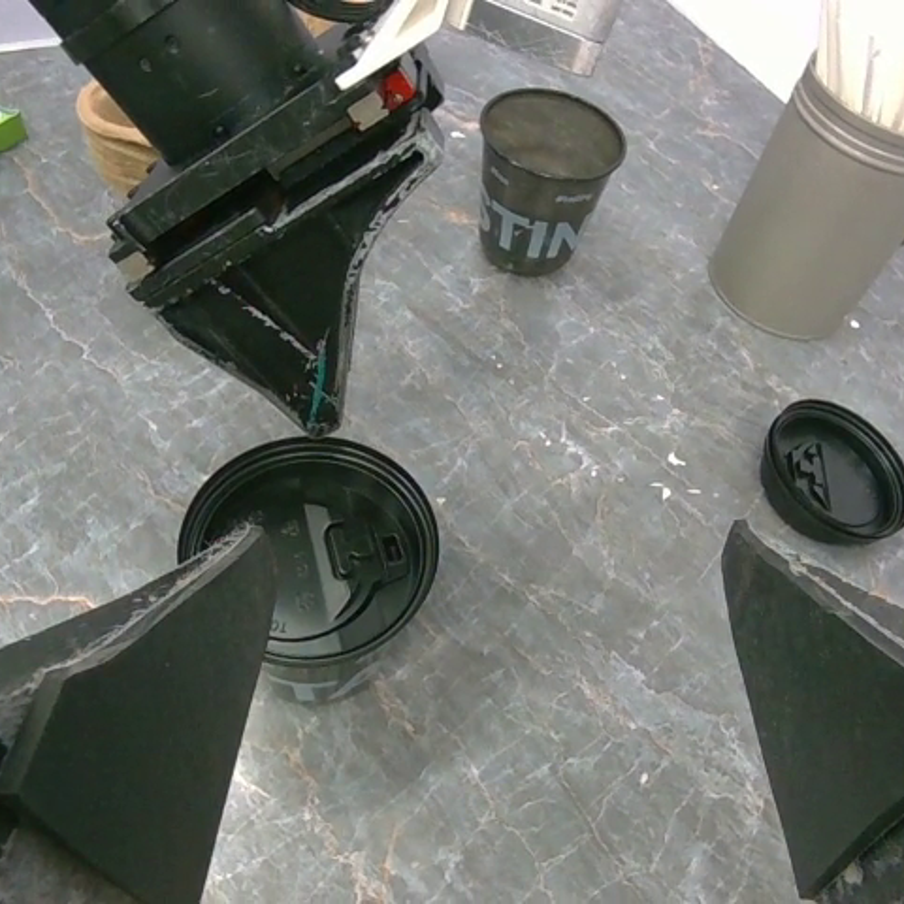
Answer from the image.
**Does the end effector need a leftward or rightward shift to align with the black lid at (x=835, y=475)?**
right

**Forward distance along the tool axis, fingertips to the black cup at (x=552, y=140)? Answer in inches. Don't use digits.**
sixteen inches

**Which direction, left or right, aligns the end effector with the black cup at (x=552, y=140)?**
right

